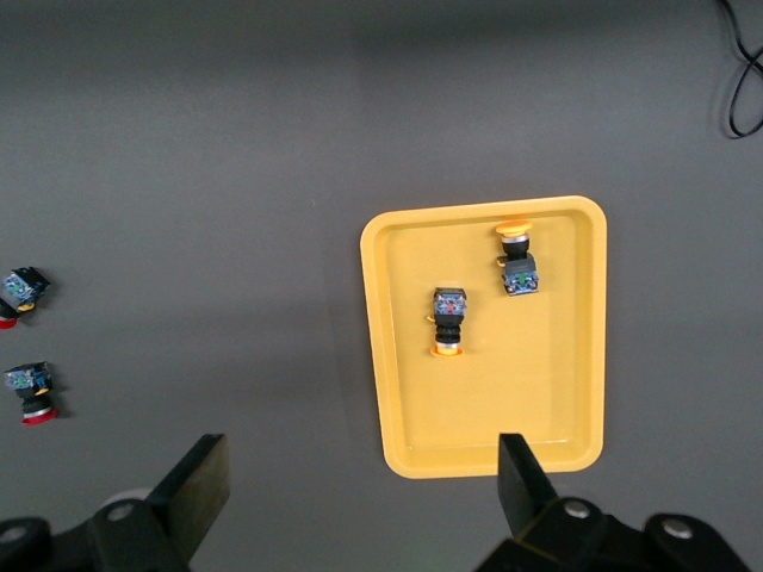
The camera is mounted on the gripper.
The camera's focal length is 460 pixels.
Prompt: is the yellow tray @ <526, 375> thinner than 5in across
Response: No

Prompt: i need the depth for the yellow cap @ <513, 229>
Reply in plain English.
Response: Maybe 19.4in.

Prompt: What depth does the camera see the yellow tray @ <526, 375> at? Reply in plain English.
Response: Somewhere near 22.3in.

